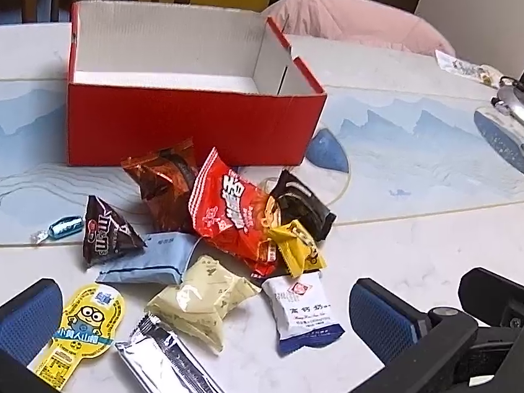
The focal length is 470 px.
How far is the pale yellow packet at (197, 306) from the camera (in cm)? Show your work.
Actual size ≈ 6.5 cm
Endpoints: (181, 333), (223, 266)
Size in the image = √((223 − 181)² + (333 − 266)²) = 79 px
Distance from the camera = focal length × actual size ÷ size in the image = 470 × 6.5 ÷ 79 = 38.7 cm
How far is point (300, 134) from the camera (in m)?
0.533
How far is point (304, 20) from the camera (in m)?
1.061
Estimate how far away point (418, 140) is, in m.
0.684
